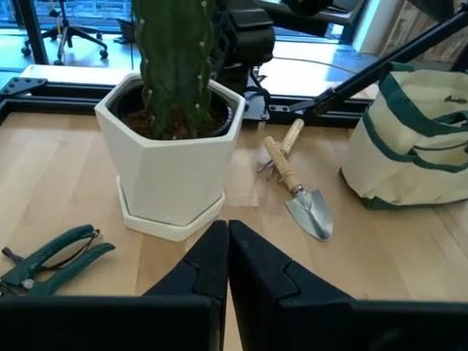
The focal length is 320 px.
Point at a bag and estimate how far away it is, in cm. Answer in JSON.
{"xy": [425, 156], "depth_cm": 33.5}
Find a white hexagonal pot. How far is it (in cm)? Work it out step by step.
Location: (172, 171)
Edge pixels: (105, 141), (227, 168)
Size in the image = sqrt((227 - 105)**2 + (168 - 141)**2) = 125 px
Physical size ~ 11.8 cm
Depth = focal length * physical size / size in the image = 320 * 11.8 / 125 = 30.2 cm
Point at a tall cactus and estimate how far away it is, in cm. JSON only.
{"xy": [175, 20], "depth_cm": 23.4}
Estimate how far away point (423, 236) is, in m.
0.382
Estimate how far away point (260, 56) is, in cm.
45.9
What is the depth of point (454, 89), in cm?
38.0
